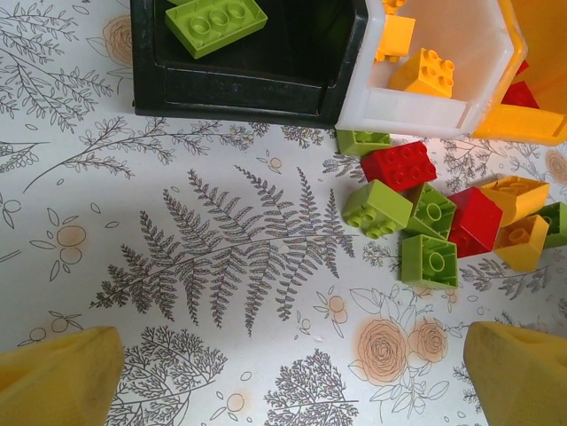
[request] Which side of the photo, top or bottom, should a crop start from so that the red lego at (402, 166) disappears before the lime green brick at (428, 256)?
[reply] top
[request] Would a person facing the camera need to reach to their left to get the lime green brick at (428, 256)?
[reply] yes
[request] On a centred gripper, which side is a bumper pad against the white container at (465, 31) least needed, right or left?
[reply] left
